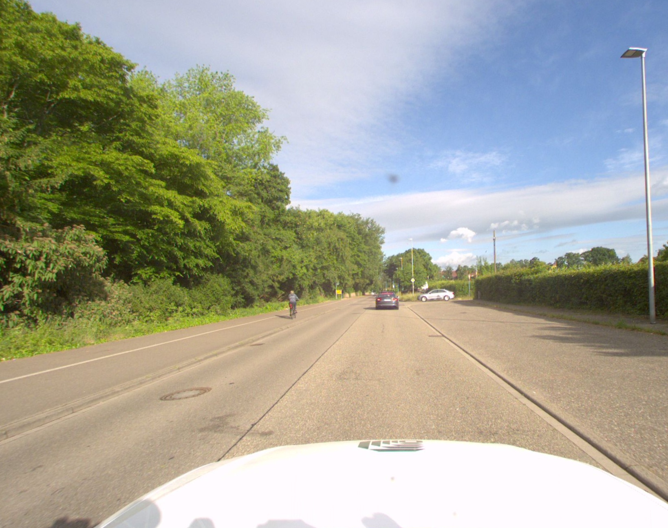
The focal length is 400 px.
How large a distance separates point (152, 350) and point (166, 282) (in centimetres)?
781

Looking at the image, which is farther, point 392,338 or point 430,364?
point 392,338

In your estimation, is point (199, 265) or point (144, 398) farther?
point (199, 265)

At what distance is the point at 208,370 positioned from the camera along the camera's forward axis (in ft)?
30.6

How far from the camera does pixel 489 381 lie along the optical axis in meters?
6.42

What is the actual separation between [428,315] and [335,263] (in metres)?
47.8

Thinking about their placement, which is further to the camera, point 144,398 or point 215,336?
point 215,336

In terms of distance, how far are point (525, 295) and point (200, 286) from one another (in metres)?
19.8

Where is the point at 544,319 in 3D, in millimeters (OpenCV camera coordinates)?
(9030, 2322, 15734)

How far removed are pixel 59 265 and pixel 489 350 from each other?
12.0m

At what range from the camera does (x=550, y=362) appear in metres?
7.39

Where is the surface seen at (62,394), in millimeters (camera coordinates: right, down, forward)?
(-4507, 2197, 7199)

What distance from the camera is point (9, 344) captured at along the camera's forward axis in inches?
430

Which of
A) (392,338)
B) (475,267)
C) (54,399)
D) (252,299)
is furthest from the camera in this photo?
(475,267)

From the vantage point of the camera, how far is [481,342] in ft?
35.6

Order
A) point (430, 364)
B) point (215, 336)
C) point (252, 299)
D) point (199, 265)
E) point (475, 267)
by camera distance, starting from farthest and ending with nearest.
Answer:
point (475, 267) > point (252, 299) > point (199, 265) > point (215, 336) > point (430, 364)

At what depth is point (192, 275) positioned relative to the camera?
20872 mm

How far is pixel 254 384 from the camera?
714cm

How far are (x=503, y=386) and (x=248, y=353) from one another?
7.77m

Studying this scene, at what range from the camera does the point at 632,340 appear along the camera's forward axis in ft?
29.4

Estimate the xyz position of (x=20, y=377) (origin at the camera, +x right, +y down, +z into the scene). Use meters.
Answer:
(-6.22, 2.29, 8.74)

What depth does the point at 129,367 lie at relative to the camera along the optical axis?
31.4 ft

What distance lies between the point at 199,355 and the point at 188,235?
11.1 m
